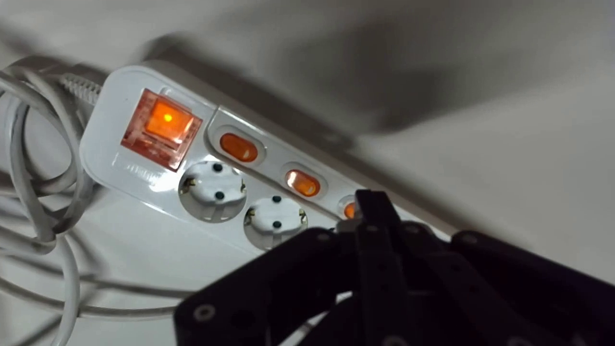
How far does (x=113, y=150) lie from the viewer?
7.63 inches

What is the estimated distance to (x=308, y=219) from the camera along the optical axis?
0.720ft

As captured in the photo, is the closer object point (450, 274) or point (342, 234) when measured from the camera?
point (450, 274)

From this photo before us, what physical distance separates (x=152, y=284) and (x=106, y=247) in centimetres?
4.3

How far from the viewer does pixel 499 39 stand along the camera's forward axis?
21.8cm

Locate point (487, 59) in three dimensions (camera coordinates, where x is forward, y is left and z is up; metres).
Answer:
(0.222, -0.112, 0.072)

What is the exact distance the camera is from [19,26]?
0.204 metres

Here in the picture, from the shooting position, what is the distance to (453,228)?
253mm

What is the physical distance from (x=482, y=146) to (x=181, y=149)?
196mm

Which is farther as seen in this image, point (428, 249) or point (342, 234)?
point (342, 234)

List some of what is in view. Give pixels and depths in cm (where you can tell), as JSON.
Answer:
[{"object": "long white power strip", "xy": [275, 156], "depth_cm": 20.4}, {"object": "loose white cable", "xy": [69, 201]}, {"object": "large square switch", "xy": [161, 129], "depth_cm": 19.2}]

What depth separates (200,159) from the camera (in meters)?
0.199

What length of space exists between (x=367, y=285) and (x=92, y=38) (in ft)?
0.707

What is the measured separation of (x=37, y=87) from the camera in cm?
19.5

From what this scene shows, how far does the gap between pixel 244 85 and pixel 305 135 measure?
0.050 meters

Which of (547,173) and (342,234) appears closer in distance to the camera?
(342,234)

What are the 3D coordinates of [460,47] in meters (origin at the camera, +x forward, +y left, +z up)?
(0.219, -0.093, 0.079)

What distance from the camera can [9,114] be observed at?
0.215 meters
